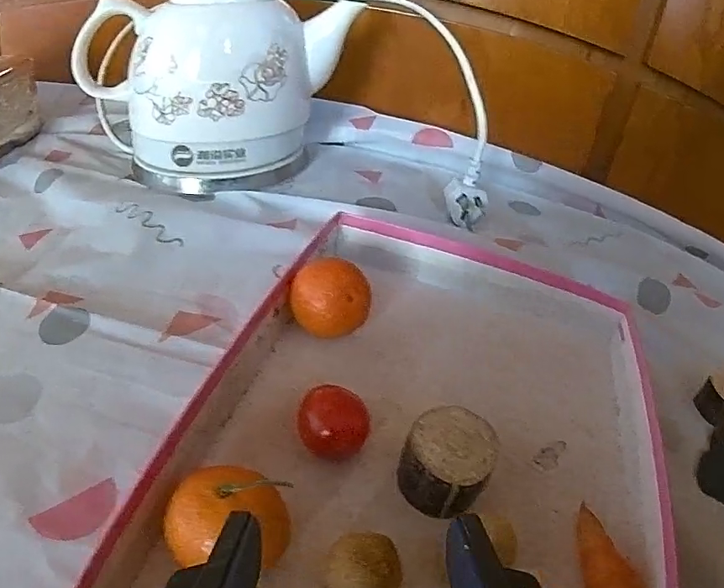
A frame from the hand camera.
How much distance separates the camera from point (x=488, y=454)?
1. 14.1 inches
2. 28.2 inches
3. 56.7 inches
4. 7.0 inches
4

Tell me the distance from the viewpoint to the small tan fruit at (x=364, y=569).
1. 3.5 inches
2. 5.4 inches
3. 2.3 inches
2

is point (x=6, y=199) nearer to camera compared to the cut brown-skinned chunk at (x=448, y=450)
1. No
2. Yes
1

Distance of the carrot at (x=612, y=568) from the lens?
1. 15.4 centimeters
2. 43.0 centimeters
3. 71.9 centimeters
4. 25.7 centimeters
1

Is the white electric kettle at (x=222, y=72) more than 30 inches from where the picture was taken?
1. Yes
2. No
2

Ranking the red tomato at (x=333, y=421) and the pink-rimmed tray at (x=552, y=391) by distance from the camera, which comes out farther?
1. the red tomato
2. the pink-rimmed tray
2

